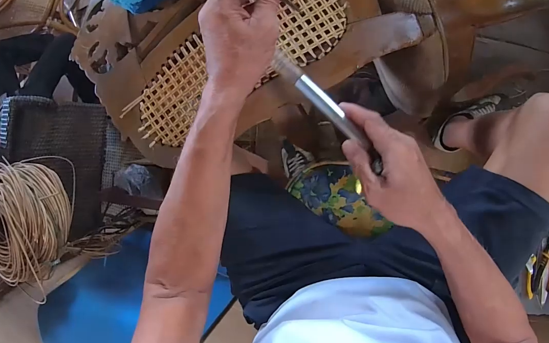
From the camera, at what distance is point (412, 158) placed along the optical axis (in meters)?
0.285

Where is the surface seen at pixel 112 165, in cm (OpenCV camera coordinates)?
(-67.9, -4.1, 119.9)

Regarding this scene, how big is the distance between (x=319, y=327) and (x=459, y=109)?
2.156 ft

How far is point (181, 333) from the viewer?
0.844ft

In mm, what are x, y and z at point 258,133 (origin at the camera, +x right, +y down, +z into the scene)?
(-50, -119, 974)

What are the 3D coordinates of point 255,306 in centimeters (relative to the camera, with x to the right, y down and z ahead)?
(-3.0, 20.7, 45.3)

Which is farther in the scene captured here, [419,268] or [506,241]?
[419,268]

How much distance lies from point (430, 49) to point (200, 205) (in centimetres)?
38.4

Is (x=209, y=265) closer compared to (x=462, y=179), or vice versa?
(x=209, y=265)

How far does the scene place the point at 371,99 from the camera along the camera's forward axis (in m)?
0.842

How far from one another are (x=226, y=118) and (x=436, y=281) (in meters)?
0.345

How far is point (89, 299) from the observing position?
2.318 ft

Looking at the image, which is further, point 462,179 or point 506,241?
point 462,179

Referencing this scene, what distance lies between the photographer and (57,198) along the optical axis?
1.909 feet

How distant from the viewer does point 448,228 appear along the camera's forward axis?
280mm

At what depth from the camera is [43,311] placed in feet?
2.131

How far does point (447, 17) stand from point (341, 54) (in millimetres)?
172

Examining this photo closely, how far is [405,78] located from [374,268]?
31.0 cm

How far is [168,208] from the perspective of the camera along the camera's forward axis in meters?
0.311

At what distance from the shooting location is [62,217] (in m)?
0.586

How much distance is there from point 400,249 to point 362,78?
0.571 metres
